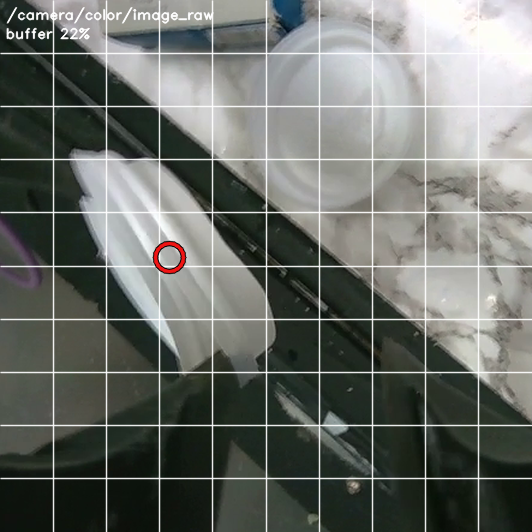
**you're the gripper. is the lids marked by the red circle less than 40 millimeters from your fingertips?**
no

